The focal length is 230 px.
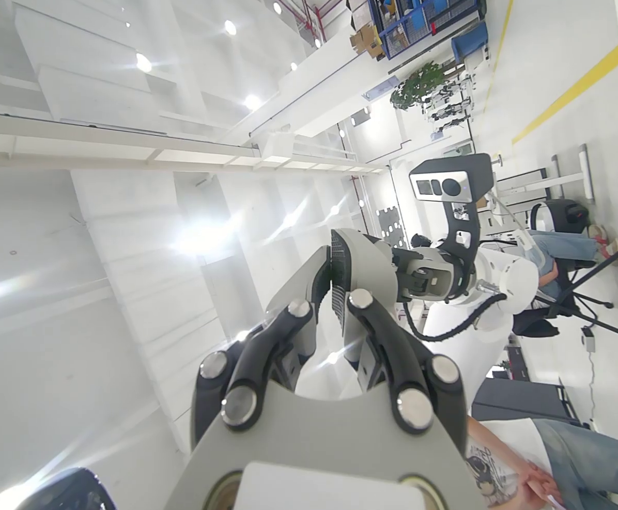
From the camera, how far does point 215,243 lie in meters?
4.829

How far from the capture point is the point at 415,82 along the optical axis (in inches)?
165.07

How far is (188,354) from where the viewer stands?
4.221 meters

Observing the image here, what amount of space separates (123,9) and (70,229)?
10.520 feet

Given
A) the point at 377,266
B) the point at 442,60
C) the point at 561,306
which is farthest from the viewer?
the point at 442,60

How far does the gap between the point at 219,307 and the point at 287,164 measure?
3710mm

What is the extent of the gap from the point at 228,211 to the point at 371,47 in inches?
163.48

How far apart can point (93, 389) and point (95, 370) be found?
0.229 meters

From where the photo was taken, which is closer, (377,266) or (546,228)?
(377,266)

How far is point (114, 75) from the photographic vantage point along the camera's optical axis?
3.331 m

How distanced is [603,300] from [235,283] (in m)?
5.201

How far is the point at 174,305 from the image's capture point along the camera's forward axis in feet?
13.683

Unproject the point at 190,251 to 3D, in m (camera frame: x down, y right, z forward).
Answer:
(-0.075, -2.125, 4.418)

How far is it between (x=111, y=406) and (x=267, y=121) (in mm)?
5897

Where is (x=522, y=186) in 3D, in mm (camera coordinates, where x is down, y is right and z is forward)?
(-659, 2049, 1988)

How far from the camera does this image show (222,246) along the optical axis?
4913 millimetres

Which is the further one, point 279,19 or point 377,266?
point 279,19

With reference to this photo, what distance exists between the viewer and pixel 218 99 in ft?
15.180

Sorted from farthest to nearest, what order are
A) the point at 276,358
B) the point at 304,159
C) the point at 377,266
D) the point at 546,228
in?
the point at 304,159 → the point at 546,228 → the point at 377,266 → the point at 276,358

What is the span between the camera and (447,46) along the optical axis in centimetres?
371.0

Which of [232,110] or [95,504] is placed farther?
[232,110]

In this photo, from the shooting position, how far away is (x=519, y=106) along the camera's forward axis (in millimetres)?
2786

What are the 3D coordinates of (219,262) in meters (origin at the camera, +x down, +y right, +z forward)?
(0.137, -1.767, 4.816)
